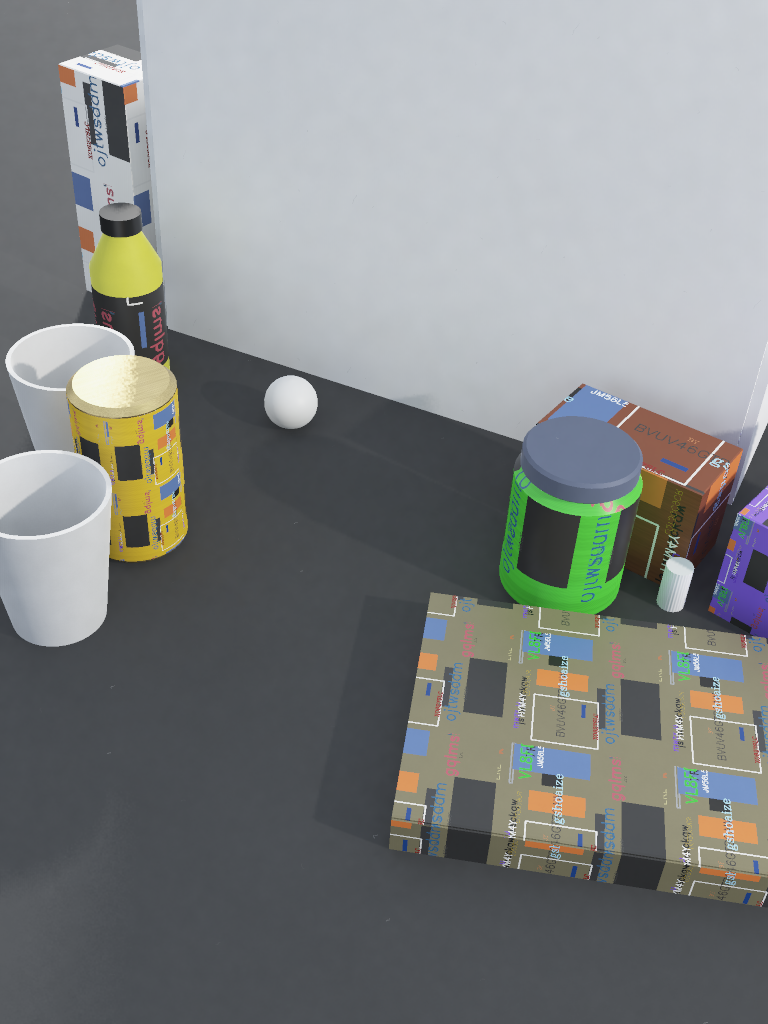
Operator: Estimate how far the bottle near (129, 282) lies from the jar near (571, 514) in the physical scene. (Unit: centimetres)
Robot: Straight line: 38 centimetres.
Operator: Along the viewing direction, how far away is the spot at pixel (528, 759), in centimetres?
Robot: I'd say 63 centimetres.
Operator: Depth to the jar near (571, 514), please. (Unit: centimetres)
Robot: Somewhere near 69 centimetres.
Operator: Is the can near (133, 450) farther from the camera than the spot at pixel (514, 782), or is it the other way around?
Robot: The can near (133, 450) is further away.
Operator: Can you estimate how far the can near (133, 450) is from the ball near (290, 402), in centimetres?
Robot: The distance is about 18 centimetres.
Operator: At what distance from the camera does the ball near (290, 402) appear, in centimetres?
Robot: That's 87 centimetres.
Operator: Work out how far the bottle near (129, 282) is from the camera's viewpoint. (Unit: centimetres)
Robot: Approximately 87 centimetres.
